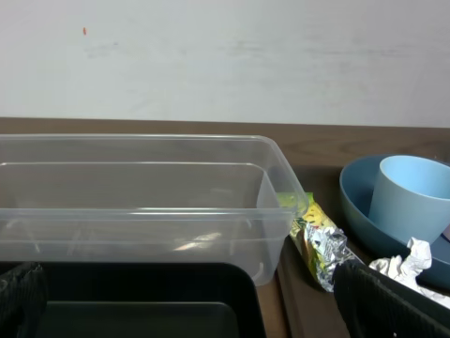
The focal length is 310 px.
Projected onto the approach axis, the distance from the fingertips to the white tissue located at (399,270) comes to 11 centimetres.
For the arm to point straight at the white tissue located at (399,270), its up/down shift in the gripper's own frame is 10 centimetres down.
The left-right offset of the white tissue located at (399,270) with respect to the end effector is 17 centimetres to the right.
